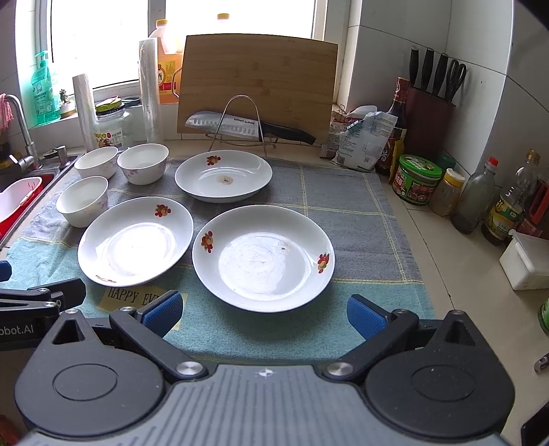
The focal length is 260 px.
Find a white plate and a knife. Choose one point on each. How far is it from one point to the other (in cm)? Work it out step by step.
White plate: at (256, 256), depth ≈ 34.6 cm
Knife: at (428, 62), depth ≈ 41.6 cm
Gap in the image plane ≈ 60.0 cm
Depth gap = 41.6 − 34.6 = 7.0 cm
Total distance = √(gap in the image plane² + depth gap²) = √(60.0² + 7.0²) = 60.4 cm
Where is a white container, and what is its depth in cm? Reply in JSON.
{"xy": [105, 167], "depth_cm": 44.8}
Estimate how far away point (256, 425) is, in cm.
3.9
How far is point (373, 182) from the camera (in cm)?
51.5
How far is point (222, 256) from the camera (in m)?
0.341
